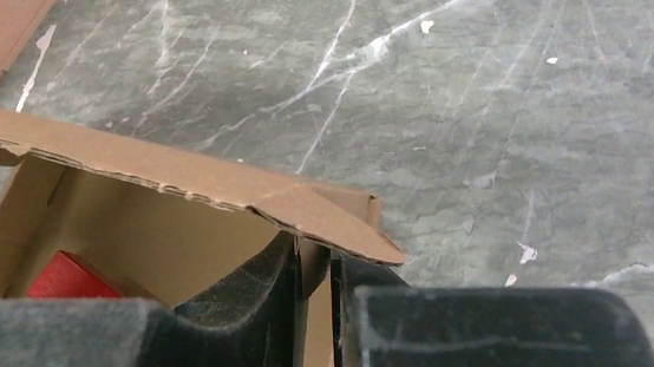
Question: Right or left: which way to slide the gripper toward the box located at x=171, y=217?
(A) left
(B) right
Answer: A

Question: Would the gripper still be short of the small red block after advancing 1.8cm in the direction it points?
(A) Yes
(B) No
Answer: A

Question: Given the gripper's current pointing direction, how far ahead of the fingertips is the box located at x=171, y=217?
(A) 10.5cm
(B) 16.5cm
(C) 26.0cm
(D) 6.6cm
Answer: D

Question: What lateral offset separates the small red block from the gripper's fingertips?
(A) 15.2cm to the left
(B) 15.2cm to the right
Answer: A

